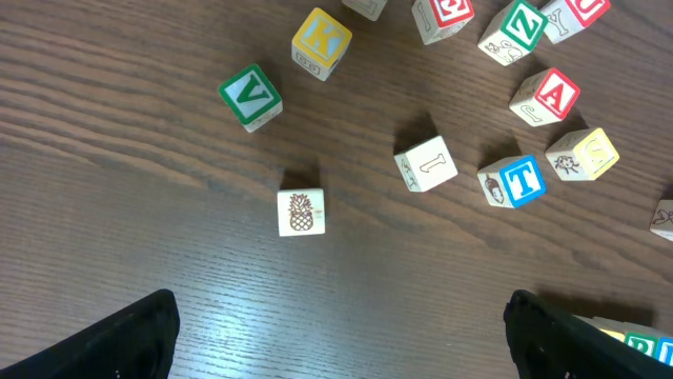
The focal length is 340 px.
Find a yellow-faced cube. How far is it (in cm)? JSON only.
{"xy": [321, 41], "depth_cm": 22.3}
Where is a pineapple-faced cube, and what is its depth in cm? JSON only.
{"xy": [300, 201], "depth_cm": 22.3}
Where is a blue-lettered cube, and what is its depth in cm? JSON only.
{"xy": [510, 179], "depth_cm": 24.5}
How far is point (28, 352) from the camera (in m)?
0.230
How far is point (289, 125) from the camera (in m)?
0.252
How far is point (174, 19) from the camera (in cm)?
23.9
